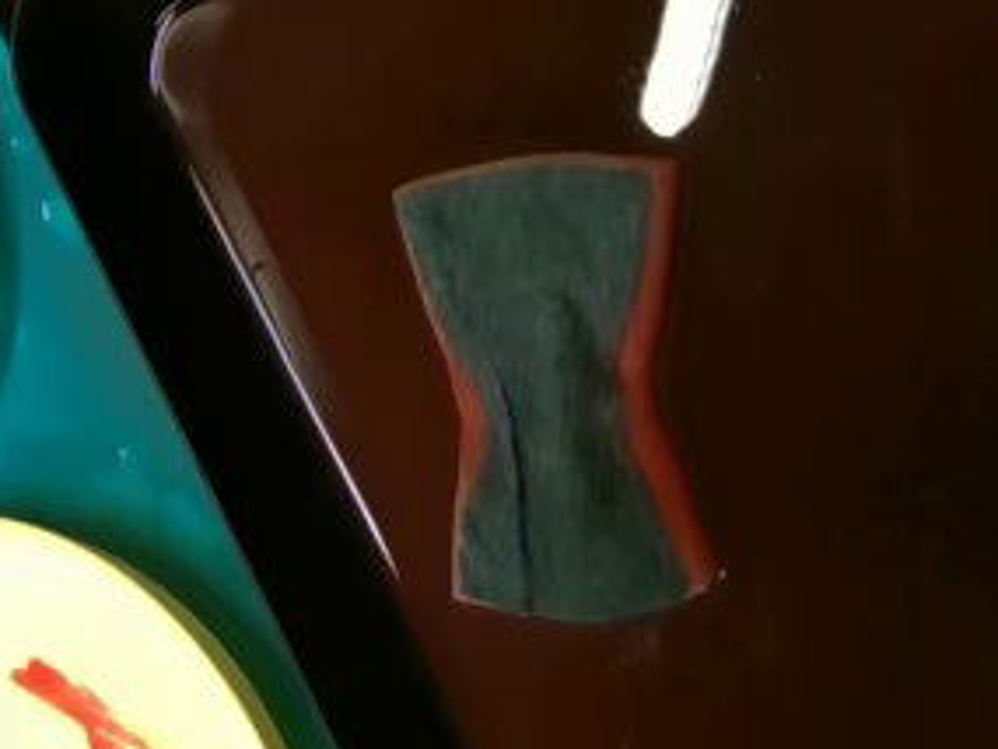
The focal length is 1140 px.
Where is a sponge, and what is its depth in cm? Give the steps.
Location: (551, 386)
Edges: (530, 155), (576, 622)
Size in the image = √((576 - 530)² + (622 - 155)²) = 469 px
Actual size ≈ 9.1 cm
Distance from the camera = focal length × actual size / size in the image = 1140 × 9.1 / 469 = 22.1 cm
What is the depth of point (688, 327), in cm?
23.5
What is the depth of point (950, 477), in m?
0.223
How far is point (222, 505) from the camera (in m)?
0.234
